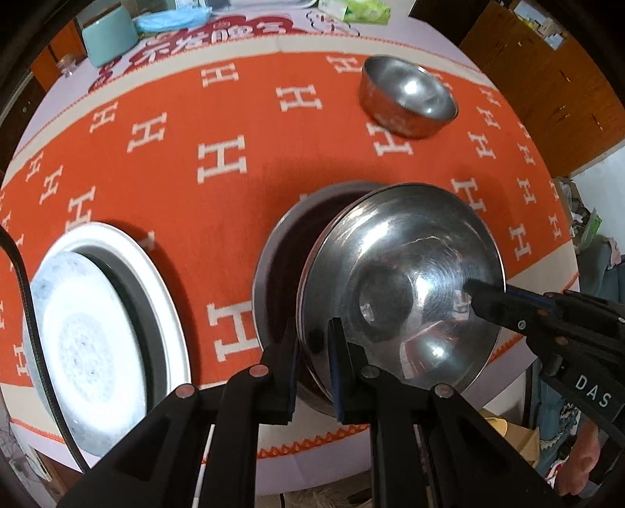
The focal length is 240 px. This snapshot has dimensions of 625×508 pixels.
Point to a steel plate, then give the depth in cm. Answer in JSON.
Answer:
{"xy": [273, 266], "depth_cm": 13.2}

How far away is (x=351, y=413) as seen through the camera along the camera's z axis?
0.065 m

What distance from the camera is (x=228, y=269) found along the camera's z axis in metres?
0.178

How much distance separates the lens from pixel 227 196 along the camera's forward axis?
0.189 meters

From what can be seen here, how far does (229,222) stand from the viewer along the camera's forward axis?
0.185m

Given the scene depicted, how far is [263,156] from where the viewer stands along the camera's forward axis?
0.201 meters

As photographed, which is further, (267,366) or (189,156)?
(189,156)

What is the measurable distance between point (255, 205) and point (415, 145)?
7.49 inches

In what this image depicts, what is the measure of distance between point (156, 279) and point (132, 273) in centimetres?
2.5

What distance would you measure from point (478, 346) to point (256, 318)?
0.136 m

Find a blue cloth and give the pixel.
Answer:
(171, 19)

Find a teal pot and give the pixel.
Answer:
(109,35)

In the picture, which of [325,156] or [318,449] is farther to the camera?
[325,156]

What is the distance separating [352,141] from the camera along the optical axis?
218 millimetres

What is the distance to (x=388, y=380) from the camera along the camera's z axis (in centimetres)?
7.2

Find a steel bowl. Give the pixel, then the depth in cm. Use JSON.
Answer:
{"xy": [402, 285], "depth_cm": 14.3}

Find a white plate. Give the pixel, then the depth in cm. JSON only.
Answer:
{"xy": [156, 289], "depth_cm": 14.9}

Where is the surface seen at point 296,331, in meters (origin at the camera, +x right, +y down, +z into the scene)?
(-0.006, 0.029, 0.103)

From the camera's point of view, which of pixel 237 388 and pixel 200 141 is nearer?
pixel 237 388

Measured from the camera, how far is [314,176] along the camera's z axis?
0.204 meters

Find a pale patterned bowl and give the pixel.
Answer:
[78,347]

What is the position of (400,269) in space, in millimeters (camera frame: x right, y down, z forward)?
(55, 3, 141)

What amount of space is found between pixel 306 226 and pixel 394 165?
0.142m
